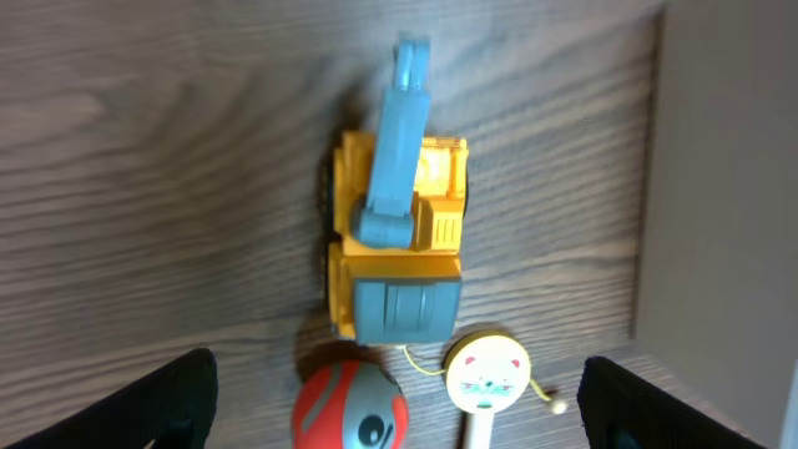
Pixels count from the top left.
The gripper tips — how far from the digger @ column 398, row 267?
~58 millimetres.

